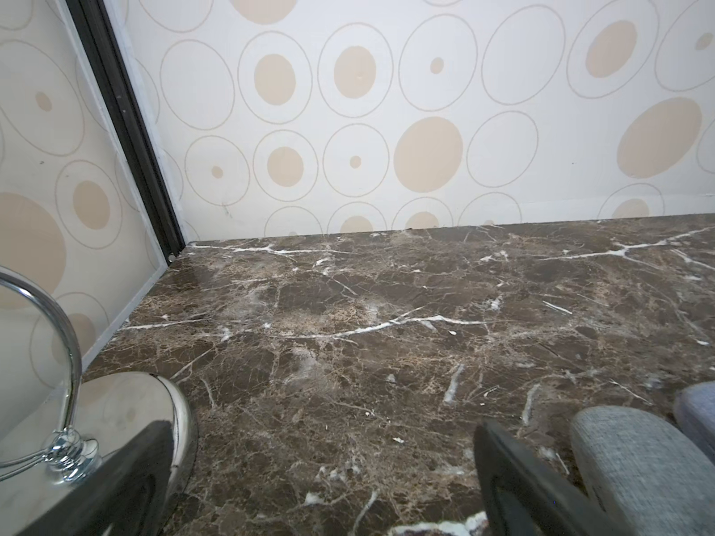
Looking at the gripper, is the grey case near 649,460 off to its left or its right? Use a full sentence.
Horizontally, the grey case near 649,460 is offset from the gripper to the right.
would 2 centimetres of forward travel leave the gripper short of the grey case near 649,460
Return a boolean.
True
